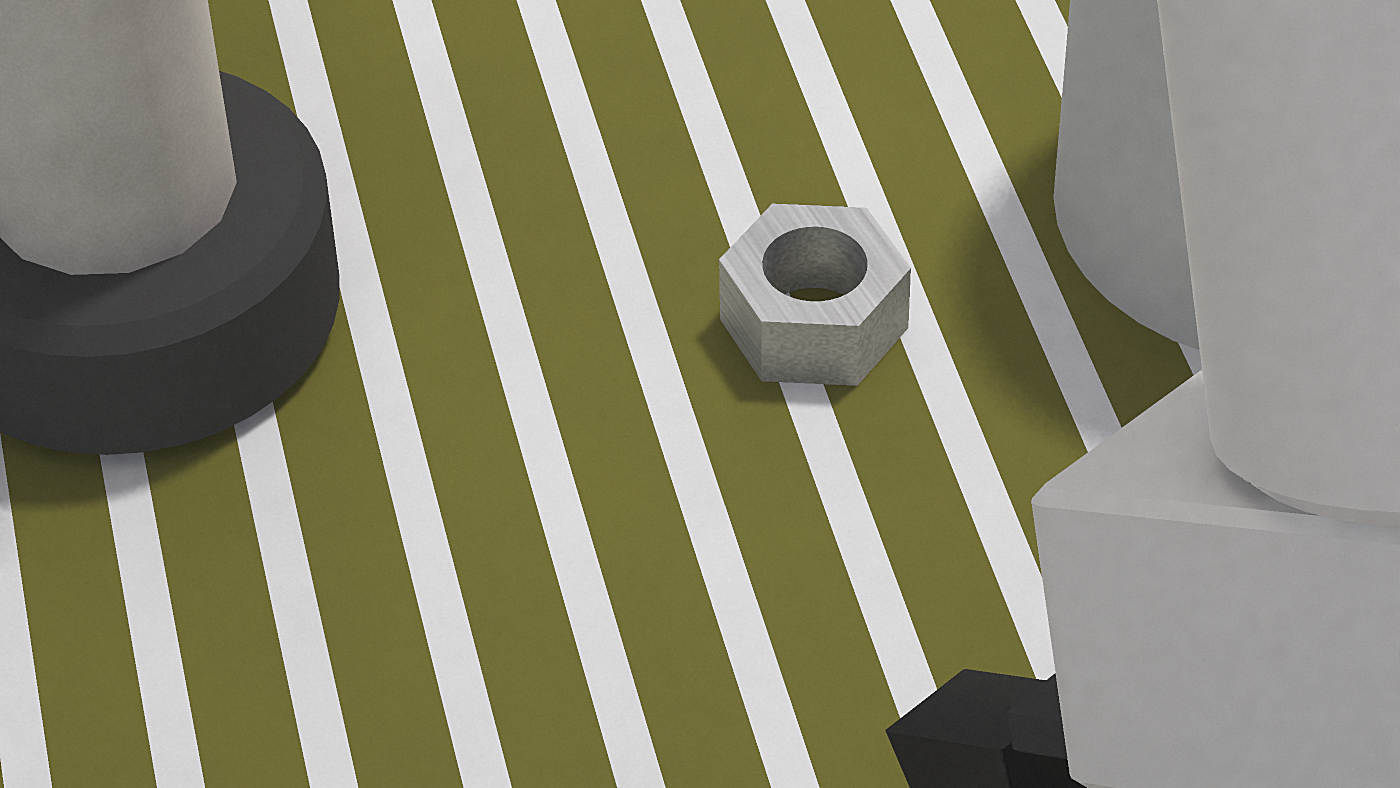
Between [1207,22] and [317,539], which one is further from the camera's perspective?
[317,539]

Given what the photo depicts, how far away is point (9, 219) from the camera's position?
24.82 inches

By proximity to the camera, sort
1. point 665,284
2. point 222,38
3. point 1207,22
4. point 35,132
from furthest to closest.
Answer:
point 222,38
point 665,284
point 35,132
point 1207,22

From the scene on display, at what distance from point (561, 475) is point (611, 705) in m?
0.056

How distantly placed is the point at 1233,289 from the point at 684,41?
0.380 m

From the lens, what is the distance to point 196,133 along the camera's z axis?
623 millimetres

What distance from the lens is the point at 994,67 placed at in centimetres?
72.0

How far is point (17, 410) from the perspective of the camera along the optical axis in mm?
641

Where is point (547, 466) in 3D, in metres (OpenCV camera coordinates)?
(-0.029, 0.014, 0.646)

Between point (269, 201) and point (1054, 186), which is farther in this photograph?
point (1054, 186)

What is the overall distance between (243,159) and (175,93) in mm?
43

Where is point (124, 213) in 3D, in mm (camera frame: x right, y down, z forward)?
(-105, -33, 623)

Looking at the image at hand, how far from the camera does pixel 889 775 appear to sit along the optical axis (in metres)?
0.596

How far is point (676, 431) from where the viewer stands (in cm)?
65.2

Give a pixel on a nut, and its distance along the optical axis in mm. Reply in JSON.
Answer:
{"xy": [814, 261], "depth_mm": 672}

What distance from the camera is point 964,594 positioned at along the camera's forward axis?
0.623 metres

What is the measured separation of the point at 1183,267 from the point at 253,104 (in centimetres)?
18.2

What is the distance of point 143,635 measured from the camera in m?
0.620
